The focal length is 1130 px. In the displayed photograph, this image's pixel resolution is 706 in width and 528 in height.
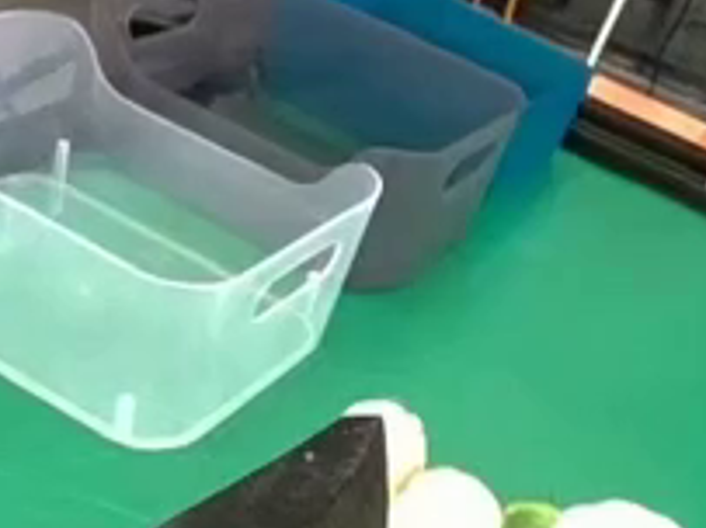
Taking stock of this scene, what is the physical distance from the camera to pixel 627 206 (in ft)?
2.331

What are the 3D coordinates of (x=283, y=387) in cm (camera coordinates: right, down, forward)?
(-2.7, 5.2, 48.0)

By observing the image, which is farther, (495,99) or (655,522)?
(495,99)

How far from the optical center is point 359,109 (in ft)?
2.181

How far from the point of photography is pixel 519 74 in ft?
2.373

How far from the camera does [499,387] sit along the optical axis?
1.686 feet

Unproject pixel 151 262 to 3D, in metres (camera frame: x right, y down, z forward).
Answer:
(-0.091, 0.000, 0.544)

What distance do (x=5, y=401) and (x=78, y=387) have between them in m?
0.026

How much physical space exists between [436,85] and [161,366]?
0.278 m

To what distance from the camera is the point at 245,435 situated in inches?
17.74

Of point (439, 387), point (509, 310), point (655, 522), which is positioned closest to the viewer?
point (655, 522)

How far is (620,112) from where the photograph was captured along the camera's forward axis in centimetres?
80.7

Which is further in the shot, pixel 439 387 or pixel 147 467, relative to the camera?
pixel 439 387

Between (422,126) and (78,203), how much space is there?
0.192 meters

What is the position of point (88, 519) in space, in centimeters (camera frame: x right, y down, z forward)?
(-8.8, 8.7, 39.8)

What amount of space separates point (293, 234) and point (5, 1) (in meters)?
2.607

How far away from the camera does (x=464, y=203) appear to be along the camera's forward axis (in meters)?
0.582

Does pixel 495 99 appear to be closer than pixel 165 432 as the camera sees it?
No

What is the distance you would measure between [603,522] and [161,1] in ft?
1.265

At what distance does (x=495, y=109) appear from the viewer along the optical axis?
612 millimetres

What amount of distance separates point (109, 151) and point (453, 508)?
0.279 meters

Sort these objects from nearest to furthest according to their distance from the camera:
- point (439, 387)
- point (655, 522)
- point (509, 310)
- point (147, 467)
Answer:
1. point (655, 522)
2. point (147, 467)
3. point (439, 387)
4. point (509, 310)

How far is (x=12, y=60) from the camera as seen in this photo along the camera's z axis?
53.4 centimetres
